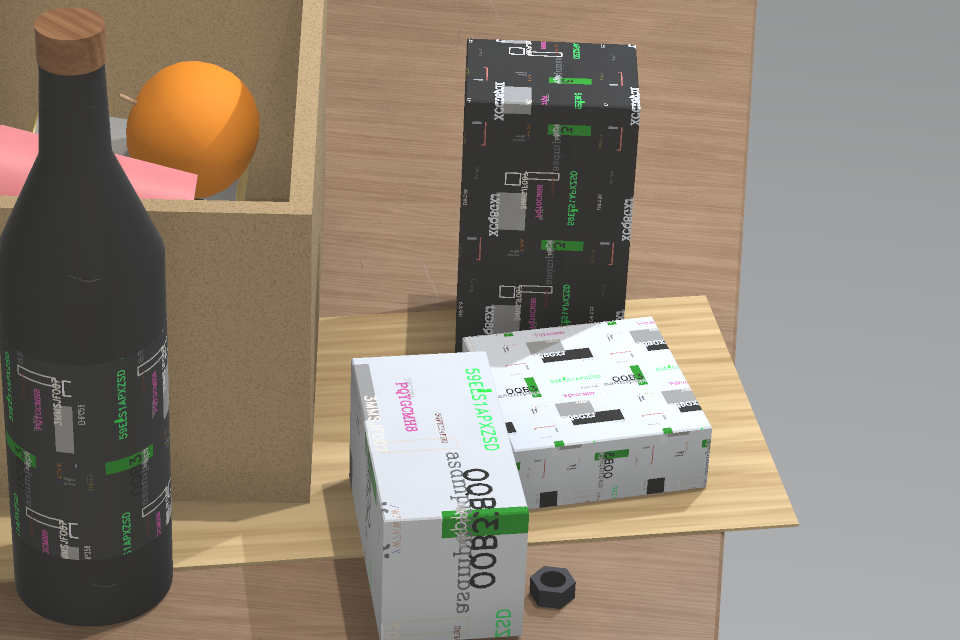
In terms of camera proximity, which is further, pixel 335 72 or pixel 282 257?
pixel 335 72

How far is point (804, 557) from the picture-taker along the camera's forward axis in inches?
107.43

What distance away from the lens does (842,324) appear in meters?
3.058

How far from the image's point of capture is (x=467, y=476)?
1.383m

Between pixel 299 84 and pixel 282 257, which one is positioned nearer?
pixel 282 257

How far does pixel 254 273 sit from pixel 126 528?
136mm

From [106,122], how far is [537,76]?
12.22 inches

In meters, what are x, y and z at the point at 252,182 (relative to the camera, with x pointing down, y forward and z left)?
(-0.080, 1.716, 0.132)

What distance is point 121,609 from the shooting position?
139.6cm

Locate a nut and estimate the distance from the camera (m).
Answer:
[552, 587], 1.438 m

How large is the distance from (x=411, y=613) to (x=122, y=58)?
0.437 m

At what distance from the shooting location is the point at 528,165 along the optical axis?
1522 mm

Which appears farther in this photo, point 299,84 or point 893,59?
point 893,59

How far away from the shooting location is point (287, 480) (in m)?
1.476

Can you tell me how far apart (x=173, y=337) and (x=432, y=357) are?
0.428 feet

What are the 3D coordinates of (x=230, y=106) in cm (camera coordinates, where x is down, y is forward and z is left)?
(-11.1, 153.9, 13.0)

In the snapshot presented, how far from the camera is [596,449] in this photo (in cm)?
147.5

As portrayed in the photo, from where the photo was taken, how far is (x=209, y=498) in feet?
4.859
